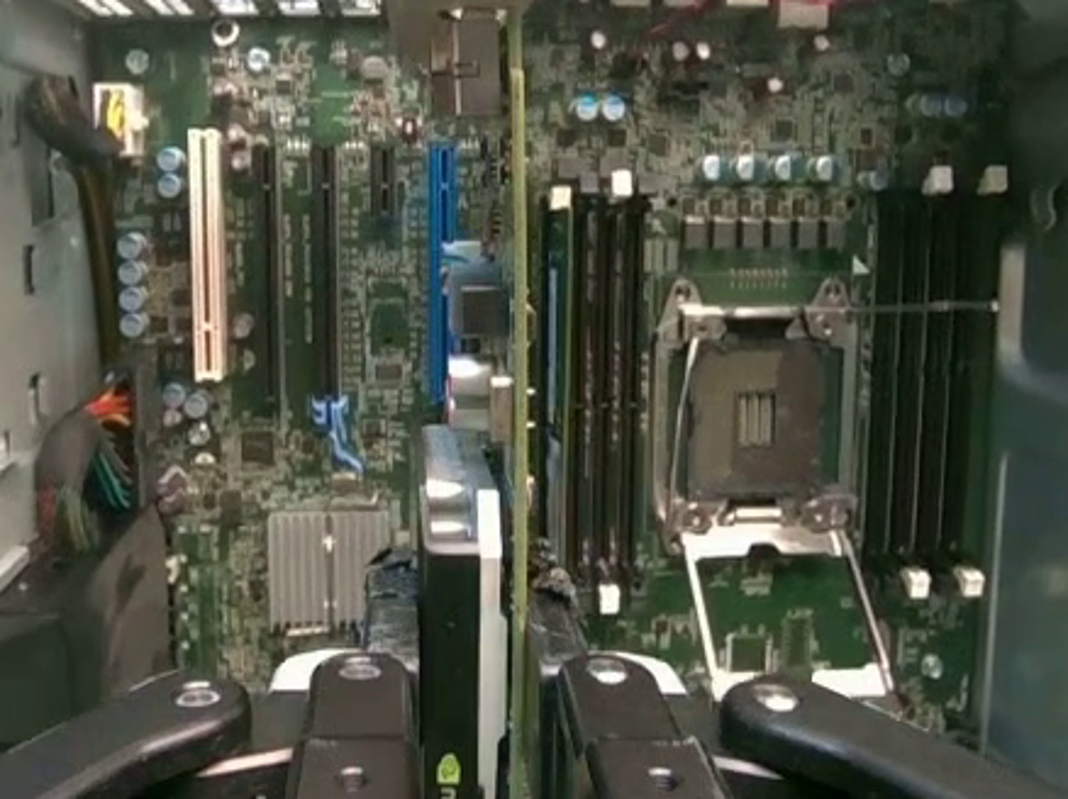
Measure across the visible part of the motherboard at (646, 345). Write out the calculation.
Real size ≈ 31.7 cm
Edge pixels: (123, 337), (988, 351)
Size in the image = √((988 - 123)² + (351 - 337)²) = 865 px
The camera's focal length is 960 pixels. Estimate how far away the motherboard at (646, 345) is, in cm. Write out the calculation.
Depth = focal length · real size / size in the image = 960 · 31.7 / 865 = 35.2 cm
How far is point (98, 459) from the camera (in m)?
0.304
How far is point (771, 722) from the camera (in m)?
0.092
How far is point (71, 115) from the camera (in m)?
0.279
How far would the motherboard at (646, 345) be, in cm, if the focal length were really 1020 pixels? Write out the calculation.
Depth = focal length · real size / size in the image = 1020 · 31.7 / 865 = 37.4 cm
